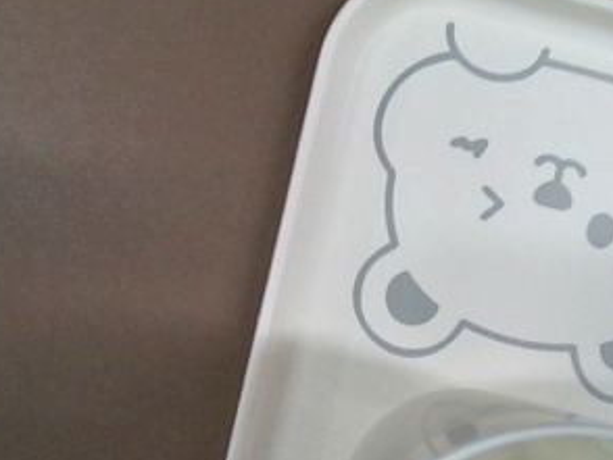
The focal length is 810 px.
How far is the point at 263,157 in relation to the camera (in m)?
0.223

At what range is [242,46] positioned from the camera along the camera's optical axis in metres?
0.223

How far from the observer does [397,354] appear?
0.716 feet

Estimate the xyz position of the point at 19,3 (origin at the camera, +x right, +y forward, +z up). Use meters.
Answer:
(-0.075, 0.225, 0.060)

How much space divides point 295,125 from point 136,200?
47 mm

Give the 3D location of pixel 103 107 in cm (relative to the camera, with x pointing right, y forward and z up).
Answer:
(-5.4, 22.4, 3.3)

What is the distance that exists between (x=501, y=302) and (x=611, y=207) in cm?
4.0

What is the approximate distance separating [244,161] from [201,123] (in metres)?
0.015

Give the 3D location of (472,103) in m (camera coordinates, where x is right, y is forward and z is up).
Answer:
(0.045, 0.217, 0.034)

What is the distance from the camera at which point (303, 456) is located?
219mm

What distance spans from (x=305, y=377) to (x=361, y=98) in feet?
0.251

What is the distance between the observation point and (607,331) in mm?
217

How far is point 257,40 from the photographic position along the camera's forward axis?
0.731 feet

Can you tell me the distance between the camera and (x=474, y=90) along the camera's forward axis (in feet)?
0.713

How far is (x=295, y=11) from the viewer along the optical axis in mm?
223

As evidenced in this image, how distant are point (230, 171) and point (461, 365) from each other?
82 millimetres

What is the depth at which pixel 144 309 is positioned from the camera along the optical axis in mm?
224

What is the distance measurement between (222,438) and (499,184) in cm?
10.3
